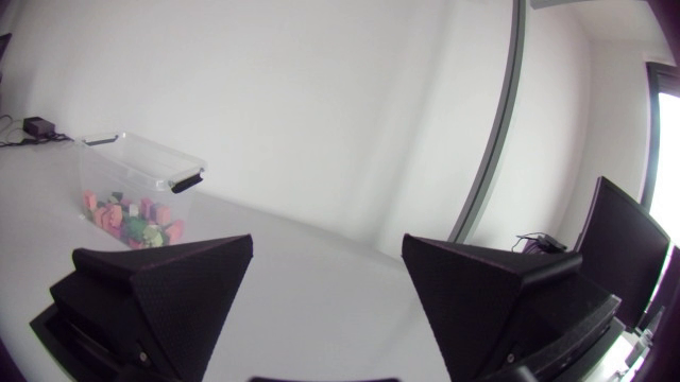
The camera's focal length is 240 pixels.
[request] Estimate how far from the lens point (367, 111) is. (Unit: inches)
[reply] around 29.6 in
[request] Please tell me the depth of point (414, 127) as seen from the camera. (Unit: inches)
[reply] around 31.1 in
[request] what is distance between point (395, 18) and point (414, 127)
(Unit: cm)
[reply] around 39.9 cm
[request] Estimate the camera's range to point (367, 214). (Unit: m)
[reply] around 0.843 m
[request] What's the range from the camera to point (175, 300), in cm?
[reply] around 4.8 cm
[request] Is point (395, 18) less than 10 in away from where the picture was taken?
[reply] nope
